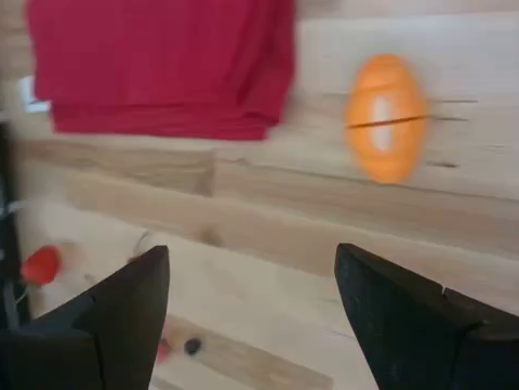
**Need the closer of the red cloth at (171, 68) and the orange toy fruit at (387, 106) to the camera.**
the orange toy fruit

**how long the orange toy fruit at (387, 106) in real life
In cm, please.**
It comes to about 7.3 cm.

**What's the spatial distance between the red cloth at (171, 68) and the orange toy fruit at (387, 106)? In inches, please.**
I get 6.3 in.

